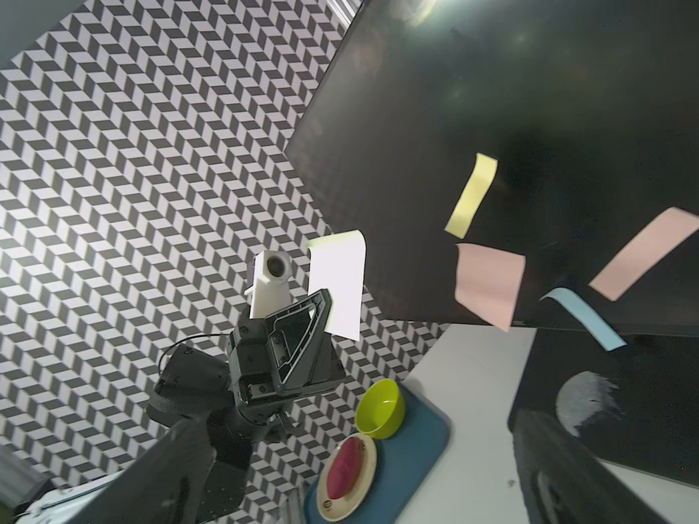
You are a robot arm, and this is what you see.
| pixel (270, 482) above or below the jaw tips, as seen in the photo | below |
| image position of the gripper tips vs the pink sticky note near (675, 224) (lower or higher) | lower |
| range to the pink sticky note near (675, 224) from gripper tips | 25 cm |
